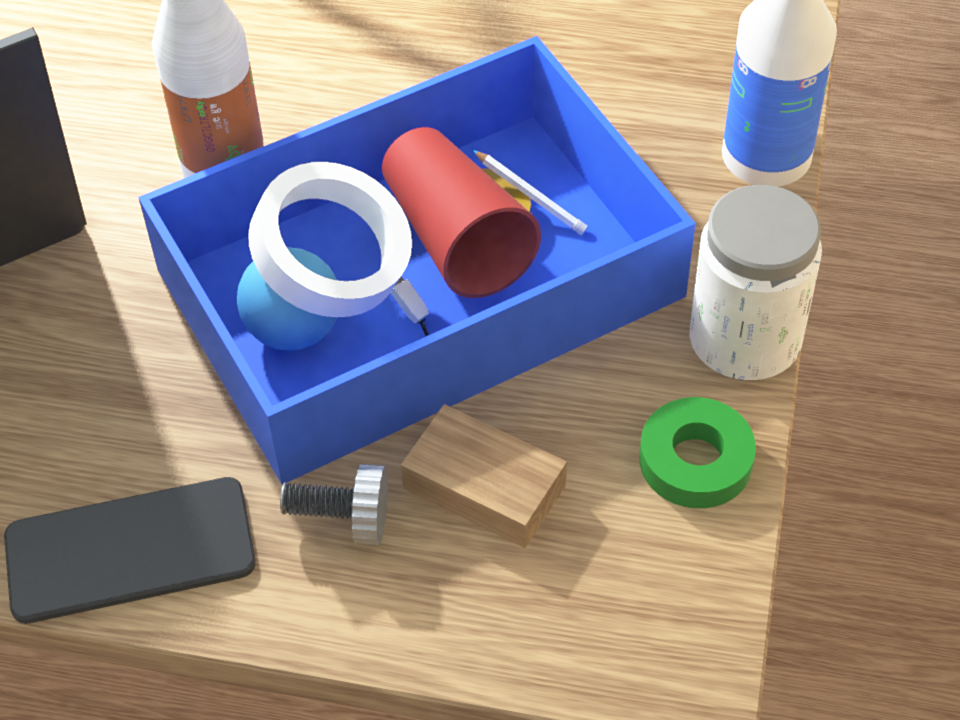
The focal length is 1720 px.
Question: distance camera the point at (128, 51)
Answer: Approximately 1306 mm

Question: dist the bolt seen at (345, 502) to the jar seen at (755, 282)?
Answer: Approximately 279 mm

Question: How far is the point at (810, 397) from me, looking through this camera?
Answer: Approximately 2019 mm

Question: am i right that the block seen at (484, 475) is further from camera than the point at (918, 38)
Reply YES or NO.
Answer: NO

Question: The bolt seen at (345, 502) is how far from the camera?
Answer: Approximately 1026 mm

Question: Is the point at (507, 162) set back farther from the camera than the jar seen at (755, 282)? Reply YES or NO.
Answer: YES

